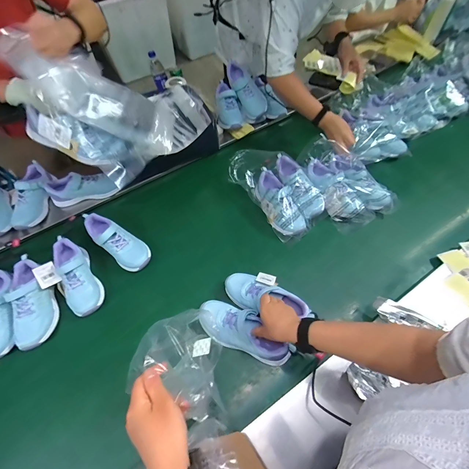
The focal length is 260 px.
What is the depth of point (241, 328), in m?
0.585
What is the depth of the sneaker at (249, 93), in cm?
104.1
